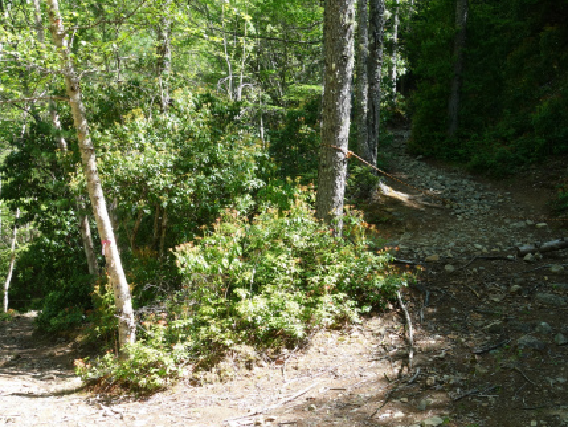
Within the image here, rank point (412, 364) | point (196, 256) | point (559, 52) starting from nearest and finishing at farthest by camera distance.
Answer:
point (412, 364) < point (196, 256) < point (559, 52)

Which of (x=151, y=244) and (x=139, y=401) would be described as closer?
(x=139, y=401)

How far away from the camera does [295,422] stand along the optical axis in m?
4.43

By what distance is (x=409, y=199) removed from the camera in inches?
447

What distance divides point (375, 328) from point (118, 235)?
6358 millimetres

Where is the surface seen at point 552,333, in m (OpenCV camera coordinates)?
(3.12, 1.39, 5.26)

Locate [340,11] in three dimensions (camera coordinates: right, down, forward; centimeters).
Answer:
(83, -289, 697)

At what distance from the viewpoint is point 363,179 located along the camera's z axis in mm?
10859

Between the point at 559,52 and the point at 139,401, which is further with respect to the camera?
the point at 559,52

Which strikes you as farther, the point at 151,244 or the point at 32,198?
the point at 32,198

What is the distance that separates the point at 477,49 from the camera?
15.4 m

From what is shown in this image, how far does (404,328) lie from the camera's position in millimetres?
6038

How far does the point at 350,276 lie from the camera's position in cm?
665

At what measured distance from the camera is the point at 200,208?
8.96 m

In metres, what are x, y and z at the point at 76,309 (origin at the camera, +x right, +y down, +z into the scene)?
(-4.91, 2.29, 11.57)

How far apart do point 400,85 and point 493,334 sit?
22551mm

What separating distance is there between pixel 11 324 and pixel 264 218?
1144 centimetres

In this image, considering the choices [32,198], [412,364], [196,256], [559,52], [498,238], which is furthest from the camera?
[559,52]

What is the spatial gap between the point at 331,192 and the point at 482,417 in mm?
4071

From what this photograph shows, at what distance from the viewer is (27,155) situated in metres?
11.4

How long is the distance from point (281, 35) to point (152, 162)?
12.8 metres

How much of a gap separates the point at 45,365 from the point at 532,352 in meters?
8.90

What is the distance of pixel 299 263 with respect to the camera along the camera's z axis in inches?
268
